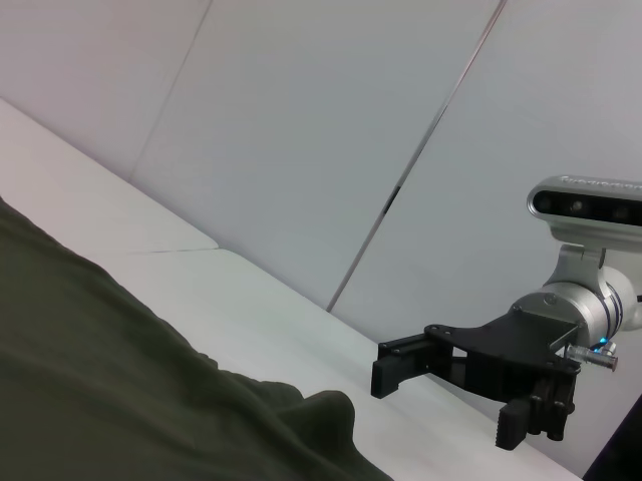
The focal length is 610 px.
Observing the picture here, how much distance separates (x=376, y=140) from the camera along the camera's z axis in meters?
0.827

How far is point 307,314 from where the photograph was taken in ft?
2.656

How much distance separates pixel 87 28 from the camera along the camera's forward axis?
97.4 centimetres

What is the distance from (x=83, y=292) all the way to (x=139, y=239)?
0.220 metres

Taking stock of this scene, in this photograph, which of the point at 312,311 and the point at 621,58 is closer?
the point at 621,58

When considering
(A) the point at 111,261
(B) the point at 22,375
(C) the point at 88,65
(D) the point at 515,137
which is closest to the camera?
(B) the point at 22,375

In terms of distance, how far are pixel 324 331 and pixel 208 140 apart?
13.68 inches

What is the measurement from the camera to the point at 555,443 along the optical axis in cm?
78.4

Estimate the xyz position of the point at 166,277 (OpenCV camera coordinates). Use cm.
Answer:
(-16.4, 3.6, 67.8)

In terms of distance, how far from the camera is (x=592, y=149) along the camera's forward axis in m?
0.736

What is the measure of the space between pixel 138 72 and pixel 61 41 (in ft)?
0.501

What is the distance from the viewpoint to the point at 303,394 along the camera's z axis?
1.895ft

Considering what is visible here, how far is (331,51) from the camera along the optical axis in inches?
33.16

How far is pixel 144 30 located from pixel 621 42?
66.2cm

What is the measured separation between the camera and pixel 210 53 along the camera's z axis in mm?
908

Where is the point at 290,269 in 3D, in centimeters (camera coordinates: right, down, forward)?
(-3.5, 3.6, 88.7)

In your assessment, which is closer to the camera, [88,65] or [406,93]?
[406,93]

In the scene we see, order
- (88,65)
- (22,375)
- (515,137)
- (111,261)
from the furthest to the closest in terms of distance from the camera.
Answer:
(88,65)
(515,137)
(111,261)
(22,375)

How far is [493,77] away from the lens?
0.770 m

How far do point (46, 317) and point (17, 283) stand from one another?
0.050 metres

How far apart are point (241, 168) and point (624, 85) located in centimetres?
50.9

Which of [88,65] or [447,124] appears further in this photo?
[88,65]

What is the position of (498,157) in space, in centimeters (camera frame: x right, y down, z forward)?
(23.2, -10.9, 77.4)
